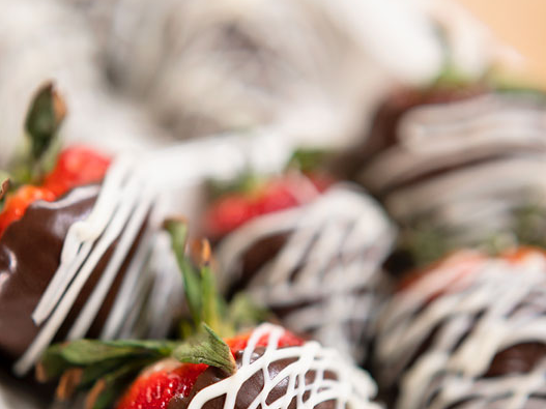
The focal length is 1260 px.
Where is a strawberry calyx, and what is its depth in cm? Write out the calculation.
Location: (142, 357)
Edges: (59, 397), (241, 297)
Size in the image = sqrt((241 - 59)^2 + (397 - 297)^2) = 208 px
Physical size: about 3.1 cm
Depth = focal length * physical size / size in the image = 1260 * 3.1 / 208 = 18.8 cm
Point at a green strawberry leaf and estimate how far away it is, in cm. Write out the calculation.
Location: (98, 356)
Edges: (38, 363), (174, 346)
Size in the image = sqrt((174 - 38)^2 + (363 - 346)^2) = 137 px
Physical size: about 2.0 cm
Depth = focal length * physical size / size in the image = 1260 * 2.0 / 137 = 18.4 cm
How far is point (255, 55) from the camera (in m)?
0.289
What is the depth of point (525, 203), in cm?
24.6
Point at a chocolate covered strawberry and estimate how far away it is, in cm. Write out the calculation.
Location: (305, 253)
Edges: (226, 193), (375, 309)
Size in the image = sqrt((375 - 226)^2 + (309 - 193)^2) = 189 px
Physical size: about 3.4 cm
Depth = focal length * physical size / size in the image = 1260 * 3.4 / 189 = 22.7 cm
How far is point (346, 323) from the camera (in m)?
0.225
